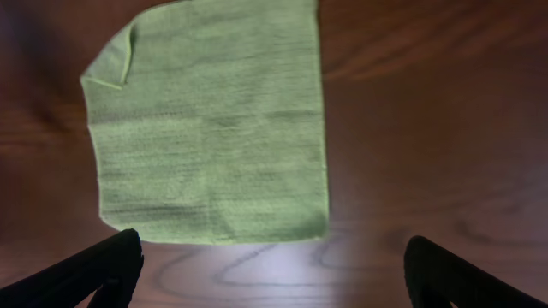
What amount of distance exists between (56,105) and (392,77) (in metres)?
0.43

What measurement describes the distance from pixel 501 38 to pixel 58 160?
0.56m

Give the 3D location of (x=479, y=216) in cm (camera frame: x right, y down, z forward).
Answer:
(24.0, 7.4, 31.6)

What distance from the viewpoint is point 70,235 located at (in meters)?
0.41

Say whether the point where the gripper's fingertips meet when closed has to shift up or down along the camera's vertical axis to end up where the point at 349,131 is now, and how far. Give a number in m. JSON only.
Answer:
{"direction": "up", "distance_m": 0.060}

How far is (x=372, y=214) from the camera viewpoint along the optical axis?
334 mm

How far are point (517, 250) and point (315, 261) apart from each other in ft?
0.76

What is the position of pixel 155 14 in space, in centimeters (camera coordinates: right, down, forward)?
(-13.9, -16.6, 32.9)

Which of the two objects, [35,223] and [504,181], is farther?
[35,223]

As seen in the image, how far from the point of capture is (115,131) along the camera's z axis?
1.196ft

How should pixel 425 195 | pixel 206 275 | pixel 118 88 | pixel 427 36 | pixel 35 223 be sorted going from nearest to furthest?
1. pixel 427 36
2. pixel 425 195
3. pixel 118 88
4. pixel 206 275
5. pixel 35 223

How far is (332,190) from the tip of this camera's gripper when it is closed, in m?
0.25

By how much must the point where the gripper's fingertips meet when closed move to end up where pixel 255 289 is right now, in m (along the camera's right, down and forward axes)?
(-0.021, 0.152, 0.283)

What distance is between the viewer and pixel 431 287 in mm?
80

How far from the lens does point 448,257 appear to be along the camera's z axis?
0.07m

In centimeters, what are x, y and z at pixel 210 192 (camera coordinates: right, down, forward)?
(-7.9, 5.1, 35.8)

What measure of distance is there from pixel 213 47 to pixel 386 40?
0.19 metres

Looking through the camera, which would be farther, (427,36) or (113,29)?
(113,29)

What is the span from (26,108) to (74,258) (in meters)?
0.43

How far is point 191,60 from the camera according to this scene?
1.089 feet

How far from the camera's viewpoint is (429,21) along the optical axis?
287 mm

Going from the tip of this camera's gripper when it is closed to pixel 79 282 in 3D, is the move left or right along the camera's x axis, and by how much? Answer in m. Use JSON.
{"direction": "left", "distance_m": 0.046}

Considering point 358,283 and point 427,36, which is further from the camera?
point 358,283

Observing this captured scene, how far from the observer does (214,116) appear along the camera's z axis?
340 millimetres

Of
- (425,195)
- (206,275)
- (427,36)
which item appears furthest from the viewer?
(206,275)

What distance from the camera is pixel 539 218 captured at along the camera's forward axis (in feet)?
1.01

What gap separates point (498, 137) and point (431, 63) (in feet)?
0.36
